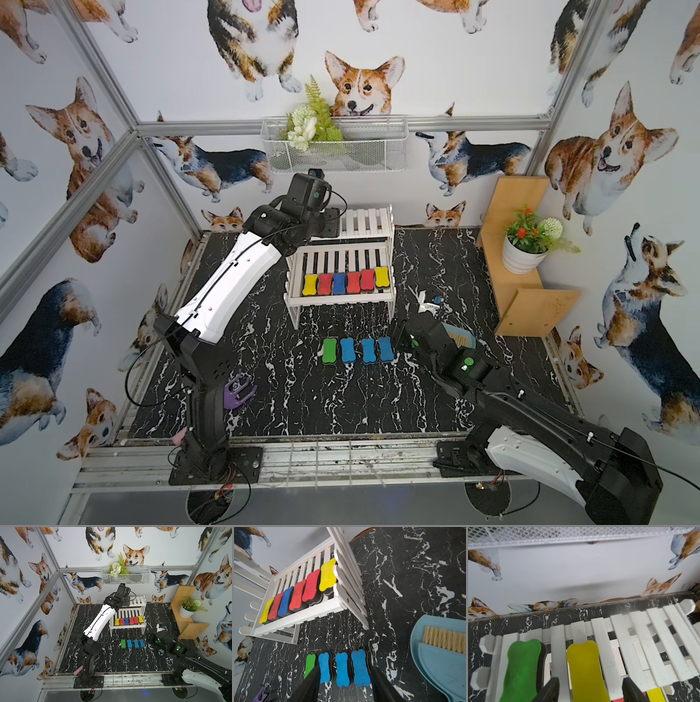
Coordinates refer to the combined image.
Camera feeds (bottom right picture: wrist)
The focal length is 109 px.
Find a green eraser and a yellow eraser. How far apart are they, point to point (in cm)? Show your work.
Green eraser: pixel (520, 678), depth ~ 11.1 cm
Yellow eraser: pixel (587, 670), depth ~ 11.0 cm
Gap in the image plane ~ 6.9 cm
Depth gap = 11.1 - 11.0 = 0.1 cm
Total distance = sqrt(gap in the image plane**2 + depth gap**2) = sqrt(6.9**2 + 0.1**2) = 6.9 cm
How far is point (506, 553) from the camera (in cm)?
28.9
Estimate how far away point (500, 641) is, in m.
0.149
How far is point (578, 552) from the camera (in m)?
0.317
